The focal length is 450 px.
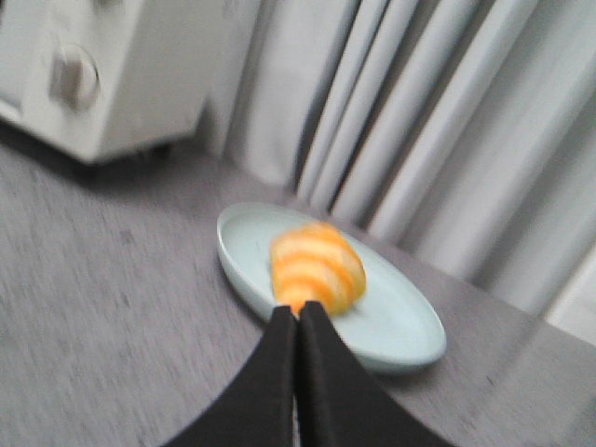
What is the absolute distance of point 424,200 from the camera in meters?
0.64

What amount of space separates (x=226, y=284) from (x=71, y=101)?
0.17 meters

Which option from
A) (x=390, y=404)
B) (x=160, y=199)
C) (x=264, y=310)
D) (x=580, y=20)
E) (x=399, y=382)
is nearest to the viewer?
(x=390, y=404)

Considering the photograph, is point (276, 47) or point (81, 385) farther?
point (276, 47)

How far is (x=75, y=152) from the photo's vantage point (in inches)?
13.75

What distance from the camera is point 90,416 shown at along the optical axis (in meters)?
0.20

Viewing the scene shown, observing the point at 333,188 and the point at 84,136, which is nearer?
the point at 84,136

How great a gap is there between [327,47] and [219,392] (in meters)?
0.47

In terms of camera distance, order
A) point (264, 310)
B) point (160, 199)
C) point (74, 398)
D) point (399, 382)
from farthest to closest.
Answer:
1. point (160, 199)
2. point (399, 382)
3. point (264, 310)
4. point (74, 398)

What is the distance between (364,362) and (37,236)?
22.4cm

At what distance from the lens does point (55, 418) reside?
0.619ft

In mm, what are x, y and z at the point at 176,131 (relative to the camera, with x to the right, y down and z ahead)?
(-131, -86, 478)

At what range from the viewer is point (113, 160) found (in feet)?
1.46

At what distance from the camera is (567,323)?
633 millimetres

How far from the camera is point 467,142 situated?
604 mm

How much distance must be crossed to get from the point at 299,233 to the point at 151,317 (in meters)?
0.14

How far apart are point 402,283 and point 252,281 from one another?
164 millimetres

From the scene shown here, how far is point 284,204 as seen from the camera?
0.57 metres

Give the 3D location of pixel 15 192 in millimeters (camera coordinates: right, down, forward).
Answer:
(-199, -15, 320)

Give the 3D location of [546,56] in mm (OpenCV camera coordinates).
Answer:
(296, -190, 556)

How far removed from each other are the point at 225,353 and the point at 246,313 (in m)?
0.05

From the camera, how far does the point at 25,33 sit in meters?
0.34

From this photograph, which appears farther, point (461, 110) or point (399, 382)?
point (461, 110)
